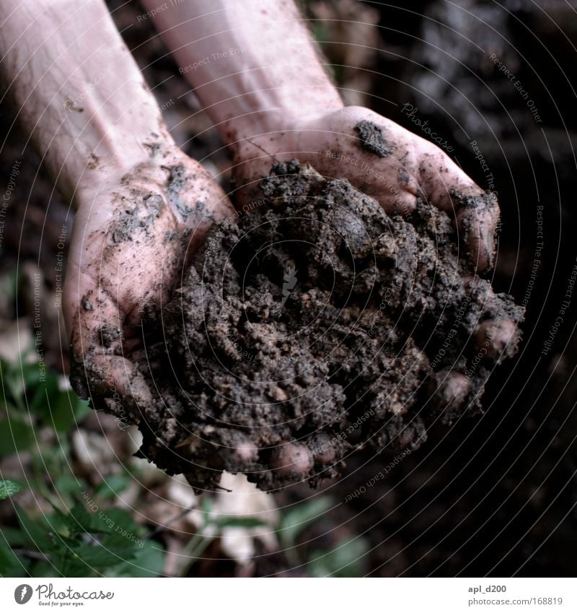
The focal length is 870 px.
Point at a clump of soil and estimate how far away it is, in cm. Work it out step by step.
Pixel: (319, 336)
Endpoints: (141, 426), (472, 273)
Size in the image = sqrt((472 - 141)^2 + (426 - 273)^2) = 365 px
True size: about 17.0 cm
Distance = focal length * true size / size in the image = 870 * 17.0 / 365 = 40.5 cm
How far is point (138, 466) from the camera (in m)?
0.570
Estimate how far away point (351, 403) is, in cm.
40.6
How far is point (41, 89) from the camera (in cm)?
48.6
